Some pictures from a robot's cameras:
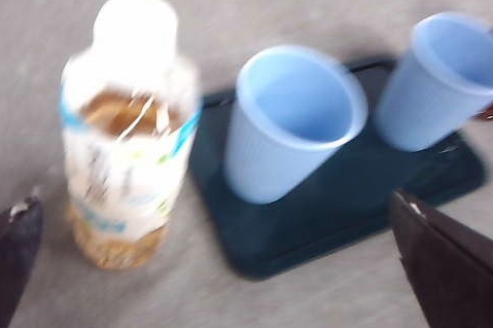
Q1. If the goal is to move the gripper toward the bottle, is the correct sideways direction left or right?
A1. Left

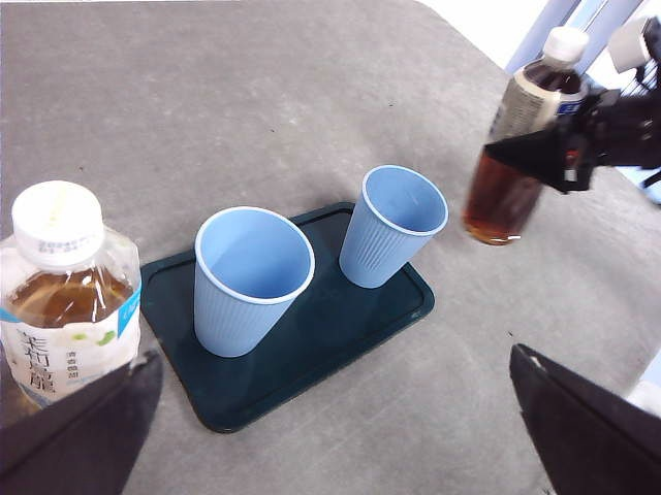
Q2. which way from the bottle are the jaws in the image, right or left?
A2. Right

